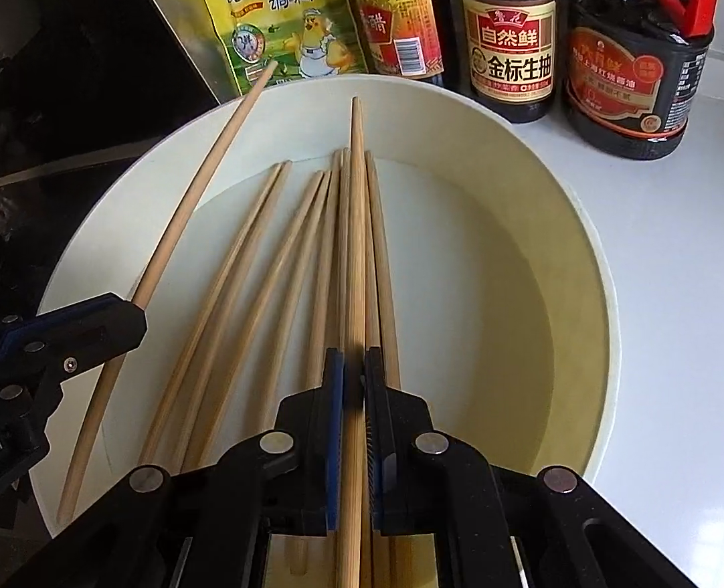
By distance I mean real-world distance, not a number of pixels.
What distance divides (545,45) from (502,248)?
0.449 ft

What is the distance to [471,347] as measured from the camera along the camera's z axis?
182 millimetres

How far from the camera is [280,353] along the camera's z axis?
20.0 cm

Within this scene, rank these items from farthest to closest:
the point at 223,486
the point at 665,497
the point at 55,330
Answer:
the point at 665,497, the point at 55,330, the point at 223,486

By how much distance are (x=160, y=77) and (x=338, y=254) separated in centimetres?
24.0

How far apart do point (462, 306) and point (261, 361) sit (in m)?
0.104

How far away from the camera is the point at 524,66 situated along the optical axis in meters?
0.216

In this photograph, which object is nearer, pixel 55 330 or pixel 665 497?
pixel 55 330

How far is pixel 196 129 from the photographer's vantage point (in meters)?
0.227

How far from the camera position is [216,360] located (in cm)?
21.1

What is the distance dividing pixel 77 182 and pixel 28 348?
422 mm

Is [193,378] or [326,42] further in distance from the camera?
[326,42]

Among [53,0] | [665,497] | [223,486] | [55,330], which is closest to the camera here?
[223,486]

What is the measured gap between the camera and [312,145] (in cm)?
24.9

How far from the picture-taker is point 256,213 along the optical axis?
247 mm

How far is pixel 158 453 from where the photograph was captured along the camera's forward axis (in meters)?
0.192

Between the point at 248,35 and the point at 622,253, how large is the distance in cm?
32.4

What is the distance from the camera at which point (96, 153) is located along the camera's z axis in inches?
15.55

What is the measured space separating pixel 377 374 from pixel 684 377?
177 mm

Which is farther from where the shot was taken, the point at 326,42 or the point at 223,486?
the point at 326,42

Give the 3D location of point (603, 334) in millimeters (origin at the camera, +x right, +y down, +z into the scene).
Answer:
(78, 14, 116)

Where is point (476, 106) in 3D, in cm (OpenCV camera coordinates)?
(5.3, -8.5, 16.9)

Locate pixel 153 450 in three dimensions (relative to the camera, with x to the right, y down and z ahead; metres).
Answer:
(-0.112, 0.087, 0.192)
